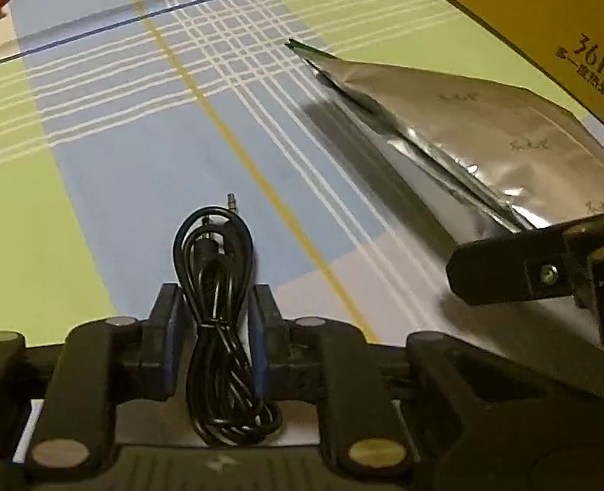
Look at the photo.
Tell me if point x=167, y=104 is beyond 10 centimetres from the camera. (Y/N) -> Y
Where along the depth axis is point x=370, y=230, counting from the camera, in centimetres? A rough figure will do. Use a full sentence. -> Seen from the camera, point x=370, y=230 lies at a depth of 20 centimetres.
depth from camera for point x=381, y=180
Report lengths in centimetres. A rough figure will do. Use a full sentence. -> Looking through the camera, point x=381, y=180 is about 21 centimetres away.
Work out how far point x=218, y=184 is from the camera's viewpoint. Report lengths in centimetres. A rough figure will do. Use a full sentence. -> The depth of point x=218, y=184 is 20 centimetres.
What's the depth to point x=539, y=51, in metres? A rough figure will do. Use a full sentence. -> The camera sees point x=539, y=51 at a depth of 0.26 metres.
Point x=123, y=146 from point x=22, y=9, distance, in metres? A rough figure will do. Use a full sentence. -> The actual distance between point x=123, y=146 and point x=22, y=9 is close to 0.13 metres.
